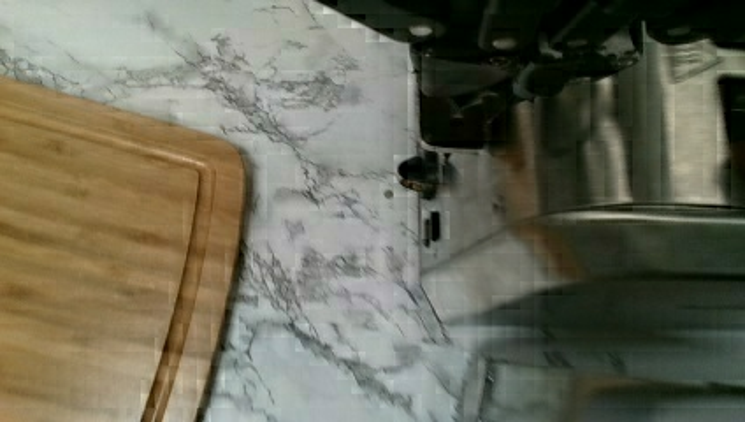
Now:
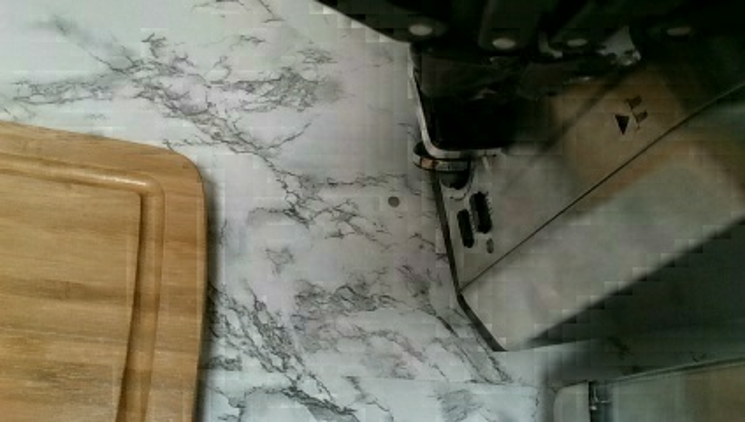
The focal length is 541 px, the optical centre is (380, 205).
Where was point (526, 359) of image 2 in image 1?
[467, 330]
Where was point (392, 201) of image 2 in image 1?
[387, 194]
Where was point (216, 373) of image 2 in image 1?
[240, 305]
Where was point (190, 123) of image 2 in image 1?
[241, 114]
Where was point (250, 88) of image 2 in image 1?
[290, 88]
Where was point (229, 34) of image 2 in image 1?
[279, 38]
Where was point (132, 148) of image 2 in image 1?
[196, 136]
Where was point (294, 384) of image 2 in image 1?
[292, 321]
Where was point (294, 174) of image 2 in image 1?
[314, 164]
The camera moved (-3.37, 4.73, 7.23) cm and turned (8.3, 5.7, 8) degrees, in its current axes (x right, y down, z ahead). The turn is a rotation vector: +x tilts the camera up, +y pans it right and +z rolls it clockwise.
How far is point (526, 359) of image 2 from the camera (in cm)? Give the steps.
Match in image 1: (467, 330)
Lens distortion: small
With the camera's turn undone = (467, 330) rotated by (-8.3, -5.7, -8) degrees = (438, 403)
Parallax in x = 438 − 526 = -88 px
Pixels from centre = 438 − 380 = 58 px
Depth = (focal length × move right − pixels from centre × move ahead) ÷ parallax = (541 × (-3.37) − 58 × 7.23) ÷ (-88) = (-1823.17 − 419.34) ÷ (-88) = -2242.51 ÷ (-88) = 25.5 cm
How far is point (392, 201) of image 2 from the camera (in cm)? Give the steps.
Match in image 1: (387, 194)
Lens distortion: small
With the camera's turn undone = (387, 194) rotated by (-8.3, -5.7, -8) degrees = (337, 276)
Parallax in y = 276 − 201 = 75 px
Pixels from centre = 276 − 205 = 71 px
Depth = (focal length × move down − pixels from centre × move ahead) ÷ parallax = (541 × 4.73 − 71 × 7.23) ÷ 75 = (2558.93 − 513.33) ÷ 75 = 2045.6 ÷ 75 = 27.3 cm
